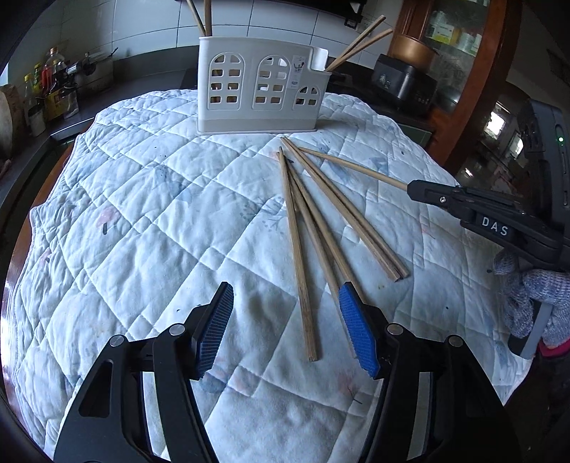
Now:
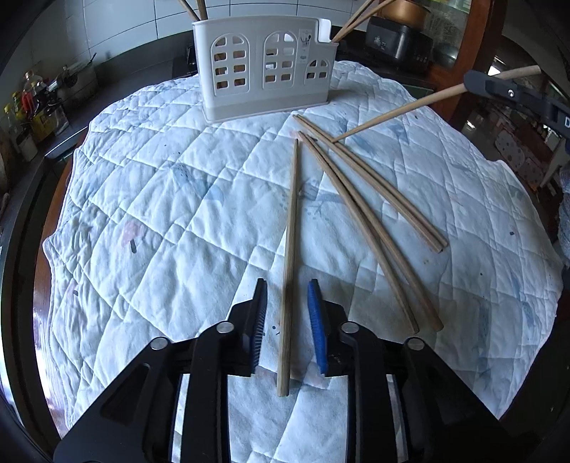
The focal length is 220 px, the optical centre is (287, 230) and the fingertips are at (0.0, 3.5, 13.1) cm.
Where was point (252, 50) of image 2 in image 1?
[246, 70]
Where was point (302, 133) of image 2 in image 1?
[280, 154]
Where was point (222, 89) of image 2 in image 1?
[214, 104]
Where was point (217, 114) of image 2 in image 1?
[207, 127]
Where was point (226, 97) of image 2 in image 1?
[217, 112]
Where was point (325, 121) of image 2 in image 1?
[307, 146]
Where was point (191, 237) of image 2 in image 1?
[155, 229]
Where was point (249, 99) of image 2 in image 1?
[238, 117]
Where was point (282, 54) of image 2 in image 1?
[275, 78]
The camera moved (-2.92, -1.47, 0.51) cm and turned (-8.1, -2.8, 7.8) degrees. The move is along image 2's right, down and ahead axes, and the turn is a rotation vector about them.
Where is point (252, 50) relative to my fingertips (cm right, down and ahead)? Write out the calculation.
In image 1: (246, 70)
Lens distortion: too large to triangulate
Depth by eye ~ 18.8 cm
Right of the camera ~ -4.1 cm
Down from the camera ~ -20.7 cm
Offset = (right, down, depth) - fingertips = (-4.1, -20.7, 18.8) - (0.0, 3.5, 13.1) = (-4.1, -24.2, 5.7) cm
Between the fingers? no
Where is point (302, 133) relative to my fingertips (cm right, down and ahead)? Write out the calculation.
In image 1: (280, 154)
Lens distortion: too large to triangulate
Depth by eye ~ 24.2 cm
Right of the camera ~ 1.8 cm
Down from the camera ~ -11.4 cm
Offset = (right, down, depth) - fingertips = (1.8, -11.4, 24.2) - (0.0, 3.5, 13.1) = (1.8, -14.9, 11.1) cm
Between the fingers? no
